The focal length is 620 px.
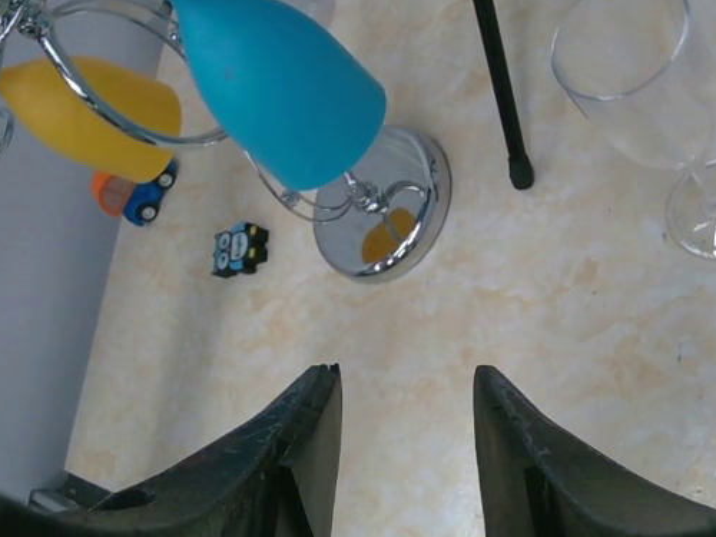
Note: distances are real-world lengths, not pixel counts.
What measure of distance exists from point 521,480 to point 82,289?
0.93 m

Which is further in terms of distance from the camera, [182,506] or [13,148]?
[13,148]

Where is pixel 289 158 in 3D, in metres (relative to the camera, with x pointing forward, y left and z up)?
(0.343, 0.036, 0.059)

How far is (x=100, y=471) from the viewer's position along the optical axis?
77.7 cm

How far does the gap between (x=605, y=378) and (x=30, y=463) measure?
785mm

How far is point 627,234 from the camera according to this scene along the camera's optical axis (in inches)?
16.42

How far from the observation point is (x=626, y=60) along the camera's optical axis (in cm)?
24.2

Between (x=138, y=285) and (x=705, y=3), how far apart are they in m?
0.69

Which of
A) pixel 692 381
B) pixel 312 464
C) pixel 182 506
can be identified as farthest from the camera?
pixel 692 381

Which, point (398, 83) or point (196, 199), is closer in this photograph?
point (398, 83)

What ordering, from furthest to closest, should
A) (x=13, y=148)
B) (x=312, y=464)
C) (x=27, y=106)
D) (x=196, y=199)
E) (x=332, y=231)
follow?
(x=13, y=148) > (x=196, y=199) > (x=332, y=231) > (x=27, y=106) > (x=312, y=464)

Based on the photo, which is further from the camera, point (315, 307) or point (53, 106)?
point (315, 307)

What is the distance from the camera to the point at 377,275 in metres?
0.54

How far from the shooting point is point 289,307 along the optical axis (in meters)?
0.62

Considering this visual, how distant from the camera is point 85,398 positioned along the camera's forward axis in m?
0.84

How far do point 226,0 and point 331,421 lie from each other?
0.812 ft

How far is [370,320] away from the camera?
0.55 meters

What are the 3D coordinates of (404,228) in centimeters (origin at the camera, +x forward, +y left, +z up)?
(52.9, -4.1, 3.4)

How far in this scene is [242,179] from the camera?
72.9 cm

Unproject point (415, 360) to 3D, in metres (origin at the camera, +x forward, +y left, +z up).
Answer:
(0.509, -0.049, -0.076)

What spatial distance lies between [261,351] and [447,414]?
0.765ft

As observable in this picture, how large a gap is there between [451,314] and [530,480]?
1.386 feet

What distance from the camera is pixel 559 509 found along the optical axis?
2.61 inches
